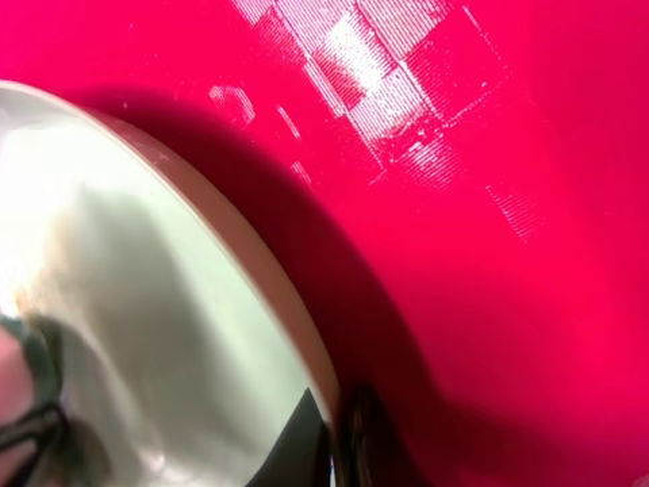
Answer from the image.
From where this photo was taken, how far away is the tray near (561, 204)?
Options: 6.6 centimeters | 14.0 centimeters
6.6 centimeters
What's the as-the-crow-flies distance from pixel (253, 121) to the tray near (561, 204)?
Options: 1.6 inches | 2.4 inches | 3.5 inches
2.4 inches
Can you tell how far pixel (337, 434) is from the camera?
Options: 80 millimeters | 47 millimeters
80 millimeters
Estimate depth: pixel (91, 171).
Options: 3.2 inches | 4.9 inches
4.9 inches
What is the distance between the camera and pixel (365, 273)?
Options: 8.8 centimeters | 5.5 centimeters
8.8 centimeters
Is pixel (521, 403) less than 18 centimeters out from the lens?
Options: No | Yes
Yes
